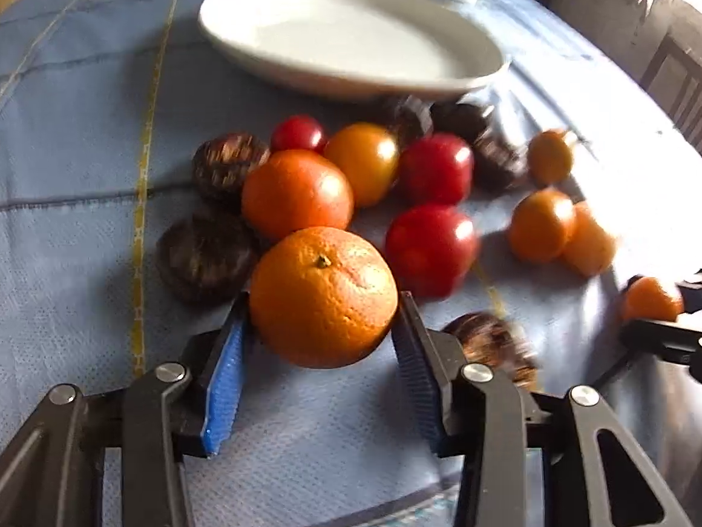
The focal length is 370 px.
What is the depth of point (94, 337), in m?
0.13
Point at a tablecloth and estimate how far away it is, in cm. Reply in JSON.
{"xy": [25, 188], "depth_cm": 16.7}
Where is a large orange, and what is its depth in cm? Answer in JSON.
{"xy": [321, 296], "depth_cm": 10.0}
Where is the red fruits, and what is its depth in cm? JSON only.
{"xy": [431, 248], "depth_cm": 13.8}
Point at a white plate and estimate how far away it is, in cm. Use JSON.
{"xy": [345, 35], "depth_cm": 30.7}
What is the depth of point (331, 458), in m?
0.11
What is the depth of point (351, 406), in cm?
12.4
